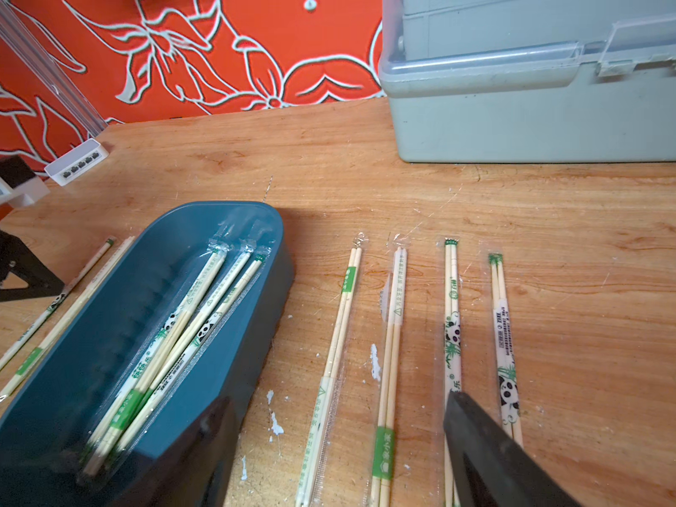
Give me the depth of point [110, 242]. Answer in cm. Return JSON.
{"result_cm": 40.9}
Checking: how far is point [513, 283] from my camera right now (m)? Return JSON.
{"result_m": 0.245}
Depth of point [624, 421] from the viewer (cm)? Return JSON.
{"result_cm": 18.0}
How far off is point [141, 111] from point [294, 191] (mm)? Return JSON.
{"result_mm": 550}
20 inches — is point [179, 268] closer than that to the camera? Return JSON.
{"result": true}
